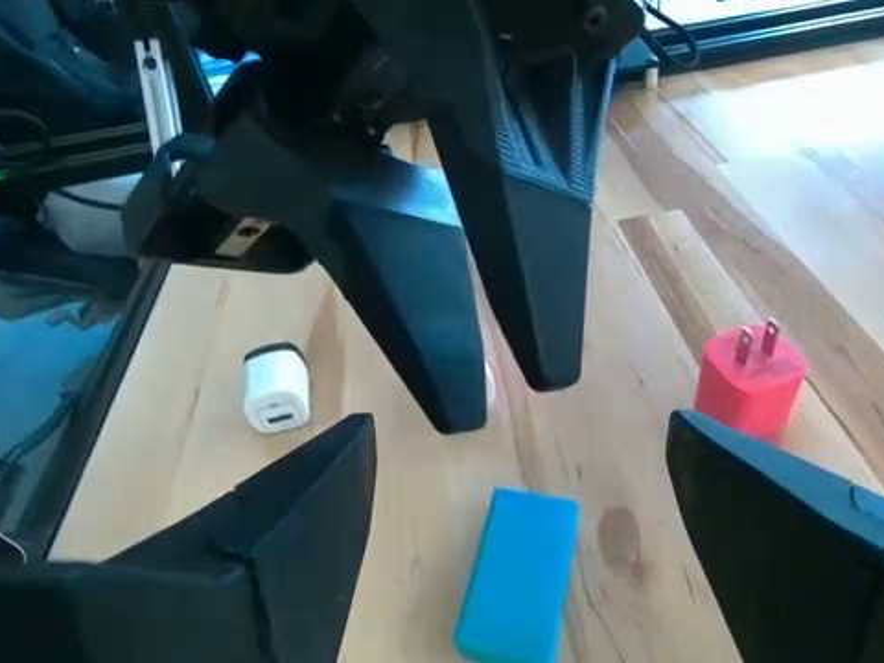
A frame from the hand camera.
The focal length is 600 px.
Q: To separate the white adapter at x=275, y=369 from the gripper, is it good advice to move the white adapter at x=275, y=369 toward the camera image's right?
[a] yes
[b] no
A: b
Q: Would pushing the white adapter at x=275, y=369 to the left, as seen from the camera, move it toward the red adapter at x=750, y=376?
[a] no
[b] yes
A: a
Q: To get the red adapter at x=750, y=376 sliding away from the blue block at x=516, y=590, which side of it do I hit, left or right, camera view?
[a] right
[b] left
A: b
